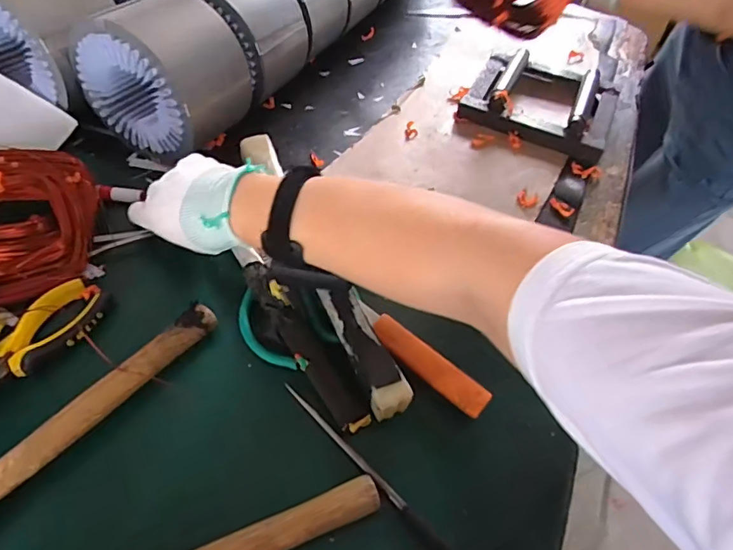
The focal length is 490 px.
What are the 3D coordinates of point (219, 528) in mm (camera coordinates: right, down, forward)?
(-103, 178, 352)

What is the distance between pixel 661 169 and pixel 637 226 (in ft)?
0.427

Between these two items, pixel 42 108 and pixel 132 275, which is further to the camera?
pixel 42 108

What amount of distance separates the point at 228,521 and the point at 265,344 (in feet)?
0.450

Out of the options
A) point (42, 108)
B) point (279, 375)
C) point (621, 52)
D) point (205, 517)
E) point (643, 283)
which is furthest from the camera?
point (621, 52)

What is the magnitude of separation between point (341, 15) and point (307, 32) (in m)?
0.113

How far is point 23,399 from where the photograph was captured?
403 mm

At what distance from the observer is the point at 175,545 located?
0.336 metres

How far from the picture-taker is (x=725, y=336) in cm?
18.9

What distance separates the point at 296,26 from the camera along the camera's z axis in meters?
0.613

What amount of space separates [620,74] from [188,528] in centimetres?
90.5

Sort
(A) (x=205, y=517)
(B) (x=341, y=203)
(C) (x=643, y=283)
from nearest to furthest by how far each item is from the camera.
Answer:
(C) (x=643, y=283) → (B) (x=341, y=203) → (A) (x=205, y=517)

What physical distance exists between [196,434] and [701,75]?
849mm

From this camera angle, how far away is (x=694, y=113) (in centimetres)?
75.1

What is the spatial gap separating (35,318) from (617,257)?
0.444m

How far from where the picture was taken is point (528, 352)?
24.9 cm

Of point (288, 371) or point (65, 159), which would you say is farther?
point (65, 159)

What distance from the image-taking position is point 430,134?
2.198 feet

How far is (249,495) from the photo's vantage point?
36.9 cm

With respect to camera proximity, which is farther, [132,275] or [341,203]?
[132,275]

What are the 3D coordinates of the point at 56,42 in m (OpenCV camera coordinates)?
(-0.320, -0.240, 0.509)

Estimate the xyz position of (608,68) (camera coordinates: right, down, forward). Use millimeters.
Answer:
(421, -359, 832)

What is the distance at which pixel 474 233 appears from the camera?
27.0 cm
